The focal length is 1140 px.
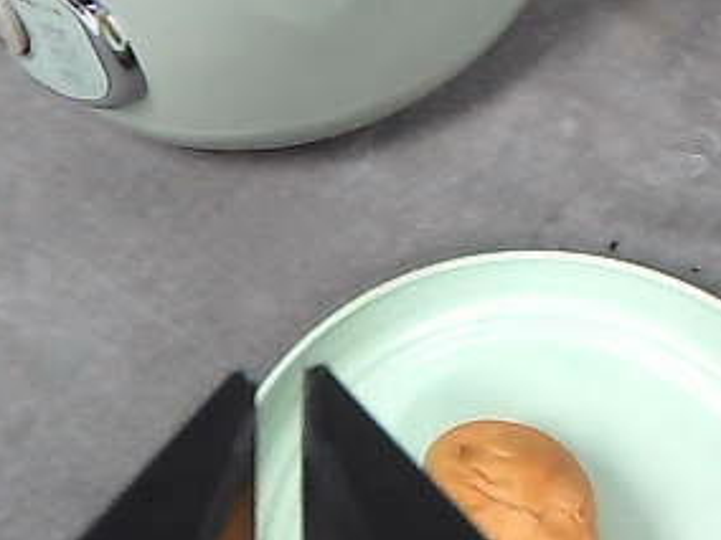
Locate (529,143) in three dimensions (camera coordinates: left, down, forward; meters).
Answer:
(-0.065, -0.049, 0.448)

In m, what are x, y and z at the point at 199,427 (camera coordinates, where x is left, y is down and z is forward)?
(0.014, 0.013, 0.098)

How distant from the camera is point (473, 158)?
1.472 feet

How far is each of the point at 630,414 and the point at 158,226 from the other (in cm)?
19.4

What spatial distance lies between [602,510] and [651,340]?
0.187ft

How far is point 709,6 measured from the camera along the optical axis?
1.526ft

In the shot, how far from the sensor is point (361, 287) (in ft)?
1.41

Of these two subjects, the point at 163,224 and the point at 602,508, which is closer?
the point at 602,508

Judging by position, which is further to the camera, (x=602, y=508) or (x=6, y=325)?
(x=6, y=325)

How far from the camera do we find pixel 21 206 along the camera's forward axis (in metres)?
0.48

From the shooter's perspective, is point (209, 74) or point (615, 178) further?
point (615, 178)

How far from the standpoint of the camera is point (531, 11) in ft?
1.58

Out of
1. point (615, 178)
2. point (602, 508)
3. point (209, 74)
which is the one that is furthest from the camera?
point (615, 178)

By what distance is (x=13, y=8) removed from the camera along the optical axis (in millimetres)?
403

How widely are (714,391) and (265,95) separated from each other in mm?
179

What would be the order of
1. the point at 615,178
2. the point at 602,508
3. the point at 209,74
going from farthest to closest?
the point at 615,178, the point at 209,74, the point at 602,508

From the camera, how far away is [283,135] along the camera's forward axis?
0.43 m

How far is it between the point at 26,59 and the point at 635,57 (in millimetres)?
240

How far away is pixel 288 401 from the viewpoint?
386mm

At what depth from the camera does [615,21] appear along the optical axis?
0.47m

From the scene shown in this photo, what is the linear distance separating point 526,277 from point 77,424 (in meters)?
0.17

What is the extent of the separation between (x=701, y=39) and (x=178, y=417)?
249mm

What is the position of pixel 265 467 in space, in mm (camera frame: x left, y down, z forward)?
(31, 63, 380)
